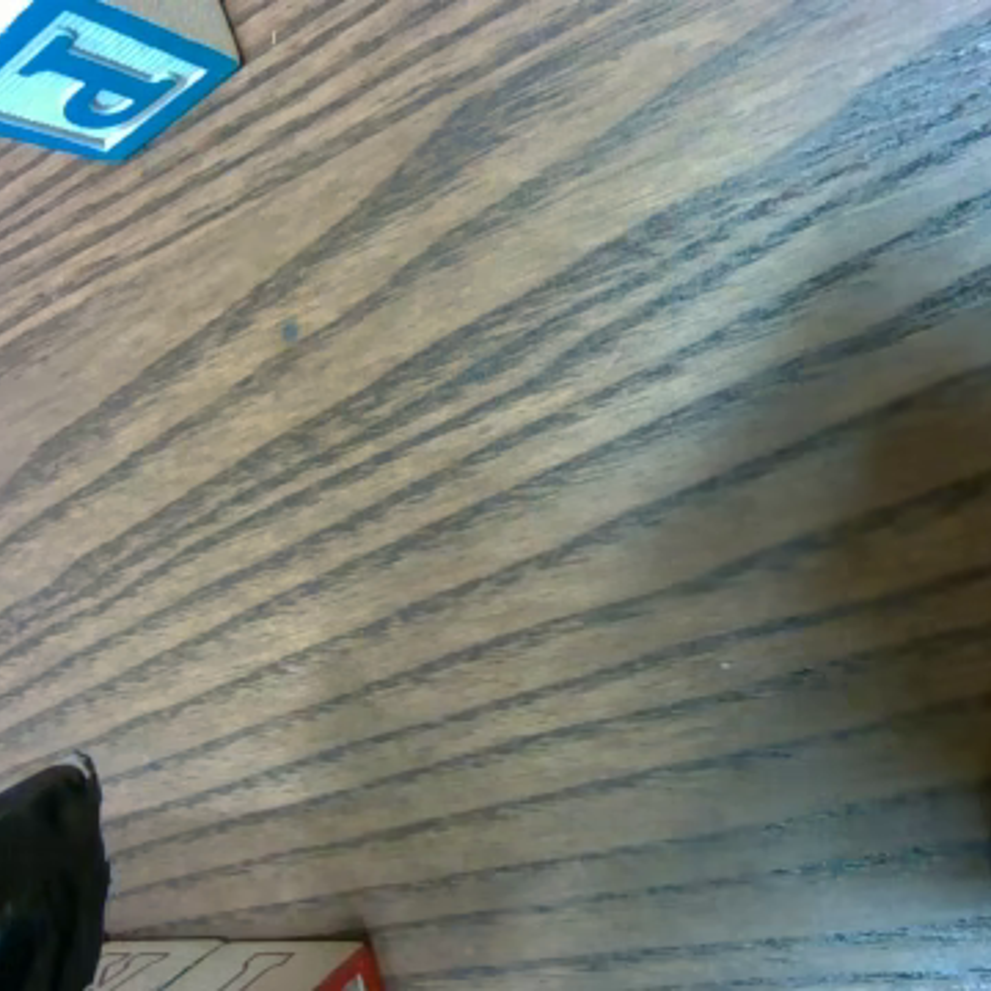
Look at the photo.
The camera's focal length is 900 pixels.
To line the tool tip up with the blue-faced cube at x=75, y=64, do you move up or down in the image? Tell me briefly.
That's a move up.

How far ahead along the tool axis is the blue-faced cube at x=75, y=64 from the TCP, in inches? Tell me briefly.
Estimated 2.2 in.

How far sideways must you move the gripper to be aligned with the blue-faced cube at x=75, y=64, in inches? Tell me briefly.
2.6 in to the left.

